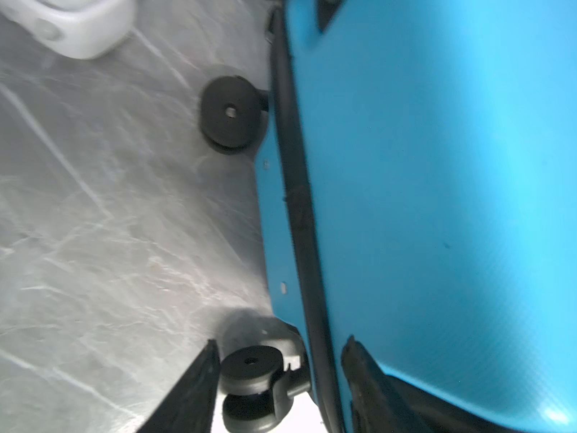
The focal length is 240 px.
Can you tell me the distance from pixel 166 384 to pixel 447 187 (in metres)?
0.255

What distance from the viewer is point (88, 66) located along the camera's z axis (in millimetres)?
222

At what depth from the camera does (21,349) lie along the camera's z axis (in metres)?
0.180

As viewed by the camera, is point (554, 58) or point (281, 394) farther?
point (281, 394)

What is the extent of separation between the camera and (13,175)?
192 millimetres

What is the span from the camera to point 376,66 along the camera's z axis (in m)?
0.084

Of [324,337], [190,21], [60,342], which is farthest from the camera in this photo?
[190,21]

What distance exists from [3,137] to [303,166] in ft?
0.802

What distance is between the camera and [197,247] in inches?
9.30

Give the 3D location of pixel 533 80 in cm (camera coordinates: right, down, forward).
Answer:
(6.6, -3.4, 6.6)

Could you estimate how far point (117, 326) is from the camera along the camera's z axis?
0.669 feet

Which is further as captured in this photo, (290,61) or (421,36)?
(290,61)

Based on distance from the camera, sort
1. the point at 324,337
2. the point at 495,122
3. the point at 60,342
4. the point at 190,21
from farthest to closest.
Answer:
1. the point at 190,21
2. the point at 60,342
3. the point at 324,337
4. the point at 495,122

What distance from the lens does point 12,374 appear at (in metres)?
0.177

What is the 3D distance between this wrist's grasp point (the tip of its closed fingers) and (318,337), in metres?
0.047

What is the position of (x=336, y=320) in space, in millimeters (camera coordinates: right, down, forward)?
(25, 51, 126)

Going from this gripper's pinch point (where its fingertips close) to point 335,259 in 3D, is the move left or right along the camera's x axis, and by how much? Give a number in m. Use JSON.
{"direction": "right", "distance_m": 0.025}

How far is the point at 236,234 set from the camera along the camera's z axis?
25.3 cm

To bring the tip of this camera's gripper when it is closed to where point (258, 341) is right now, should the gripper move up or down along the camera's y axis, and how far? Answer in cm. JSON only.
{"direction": "down", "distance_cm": 6.8}

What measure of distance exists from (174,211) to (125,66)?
13.8 cm

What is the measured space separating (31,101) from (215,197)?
0.165 metres

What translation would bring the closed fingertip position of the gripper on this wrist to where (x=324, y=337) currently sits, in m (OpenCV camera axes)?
(0.021, 0.011, 0.039)

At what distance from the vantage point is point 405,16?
0.073 metres

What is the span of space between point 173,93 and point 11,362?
24.6 centimetres

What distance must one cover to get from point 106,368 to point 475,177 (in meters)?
0.271

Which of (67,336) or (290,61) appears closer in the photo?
(290,61)

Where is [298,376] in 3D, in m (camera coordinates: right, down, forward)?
(0.008, 0.126, 0.204)
